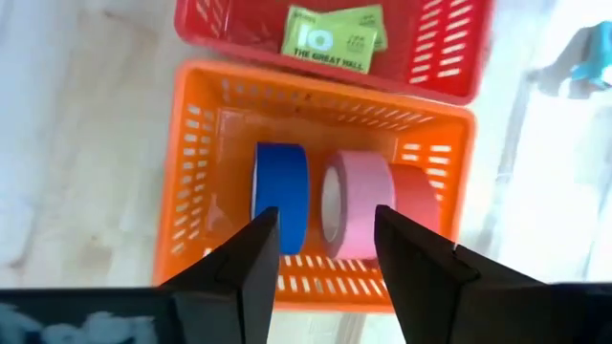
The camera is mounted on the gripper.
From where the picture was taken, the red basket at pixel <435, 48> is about nineteen centimetres away.
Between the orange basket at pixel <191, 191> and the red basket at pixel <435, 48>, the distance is seventeen centimetres.
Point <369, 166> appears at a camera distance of sixteen centimetres.
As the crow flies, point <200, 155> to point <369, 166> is nine centimetres.
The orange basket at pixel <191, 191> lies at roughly sixteen centimetres from the camera.
